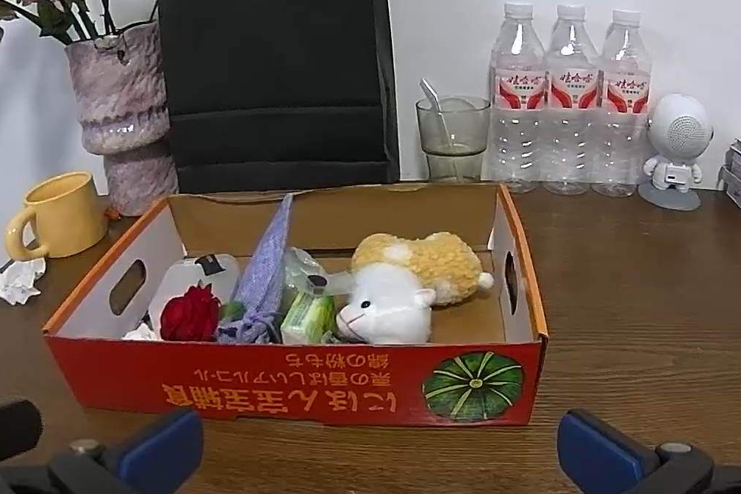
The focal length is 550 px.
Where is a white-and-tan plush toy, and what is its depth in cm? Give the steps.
Pixel: (444, 262)
Endpoints: (366, 238), (490, 288)
Span in pixels = √((490 − 366)² + (288 − 238)²) = 134 px
True span ≈ 10.6 cm
Distance = focal length × true span ÷ span in pixels = 550 × 10.6 ÷ 134 = 43.5 cm
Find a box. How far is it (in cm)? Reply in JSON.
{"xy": [481, 364], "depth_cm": 30.2}
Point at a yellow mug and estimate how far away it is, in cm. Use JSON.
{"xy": [64, 209], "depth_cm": 55.7}
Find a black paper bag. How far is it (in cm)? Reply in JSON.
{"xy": [276, 40], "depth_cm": 52.4}
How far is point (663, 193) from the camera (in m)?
0.605
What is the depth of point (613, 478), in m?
0.098
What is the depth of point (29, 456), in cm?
31.9
